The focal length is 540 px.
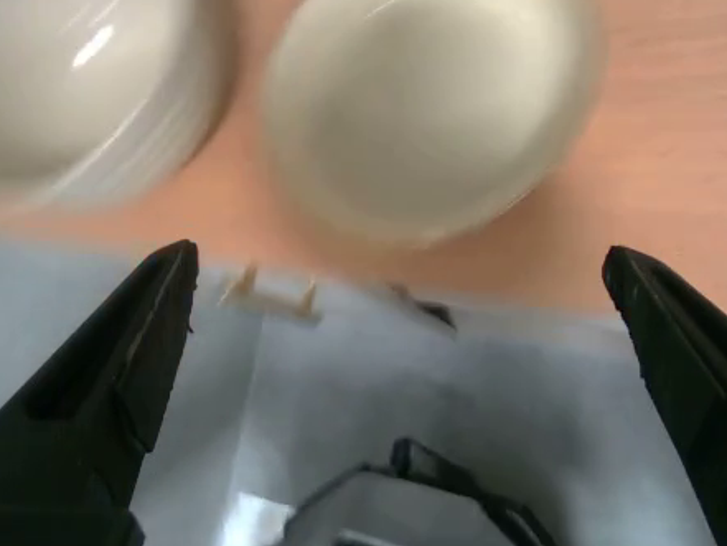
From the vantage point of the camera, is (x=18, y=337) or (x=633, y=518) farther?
(x=633, y=518)

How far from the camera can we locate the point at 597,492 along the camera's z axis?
35.67 inches

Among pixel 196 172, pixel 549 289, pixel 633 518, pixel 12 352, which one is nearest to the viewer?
pixel 549 289

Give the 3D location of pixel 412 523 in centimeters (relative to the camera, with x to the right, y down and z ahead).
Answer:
(6.5, 33.0, 70.5)

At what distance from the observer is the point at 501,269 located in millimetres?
234

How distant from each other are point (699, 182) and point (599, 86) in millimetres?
62

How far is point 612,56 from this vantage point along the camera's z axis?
24.6 cm

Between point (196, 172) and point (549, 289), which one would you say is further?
point (196, 172)

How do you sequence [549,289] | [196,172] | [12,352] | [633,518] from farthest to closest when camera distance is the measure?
[633,518] → [12,352] → [196,172] → [549,289]

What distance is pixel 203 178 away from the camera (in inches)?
11.99

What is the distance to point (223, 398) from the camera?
1059mm

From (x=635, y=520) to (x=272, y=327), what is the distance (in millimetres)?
755

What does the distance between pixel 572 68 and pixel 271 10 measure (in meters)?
0.19

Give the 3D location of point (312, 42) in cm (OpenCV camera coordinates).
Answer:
(-2.7, -12.4, 28.6)

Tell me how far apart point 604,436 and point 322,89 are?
0.86 meters

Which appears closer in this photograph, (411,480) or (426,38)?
(426,38)

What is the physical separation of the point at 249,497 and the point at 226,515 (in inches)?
2.47

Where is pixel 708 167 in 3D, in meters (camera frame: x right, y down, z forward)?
(0.141, -0.043, 0.218)

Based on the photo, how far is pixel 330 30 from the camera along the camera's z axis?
0.943ft

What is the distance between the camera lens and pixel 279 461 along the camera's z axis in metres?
1.10

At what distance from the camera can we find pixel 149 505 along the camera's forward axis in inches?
35.23

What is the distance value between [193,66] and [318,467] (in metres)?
0.94

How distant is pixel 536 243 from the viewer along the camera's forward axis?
232 millimetres
